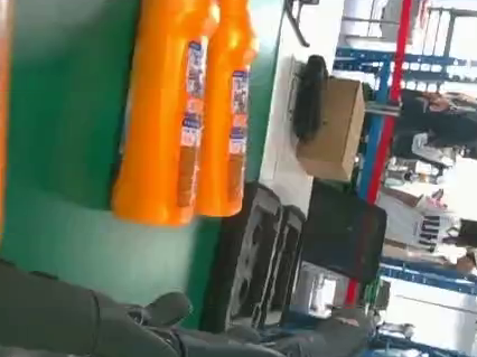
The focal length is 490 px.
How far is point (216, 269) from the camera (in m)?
0.76
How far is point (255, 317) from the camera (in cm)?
88.8
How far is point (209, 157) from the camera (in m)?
0.56
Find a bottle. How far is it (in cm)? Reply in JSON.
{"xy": [153, 190], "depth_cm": 45.1}
